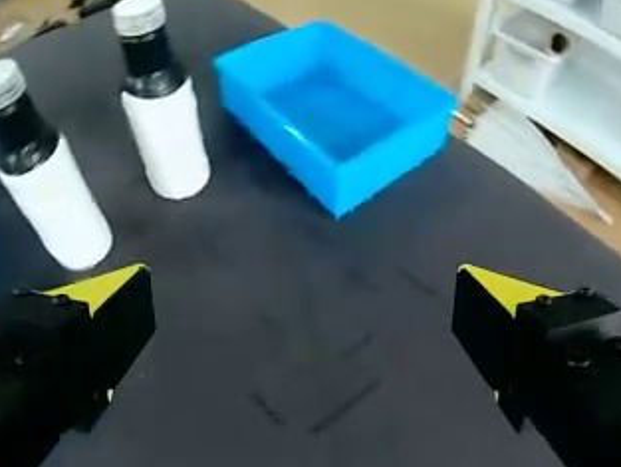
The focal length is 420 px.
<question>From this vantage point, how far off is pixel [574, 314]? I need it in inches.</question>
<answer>Around 2.7 in.</answer>
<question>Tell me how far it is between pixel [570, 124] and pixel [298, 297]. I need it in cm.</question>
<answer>It comes to 146.8 cm.</answer>
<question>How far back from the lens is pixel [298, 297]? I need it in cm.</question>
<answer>Looks like 35.1 cm.</answer>
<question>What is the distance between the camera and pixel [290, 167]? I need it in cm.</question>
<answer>The camera is 41.9 cm from pixel [290, 167].</answer>
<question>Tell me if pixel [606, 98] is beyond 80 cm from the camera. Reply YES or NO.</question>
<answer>YES</answer>
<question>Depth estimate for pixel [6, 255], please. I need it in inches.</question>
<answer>Close to 14.0 in.</answer>
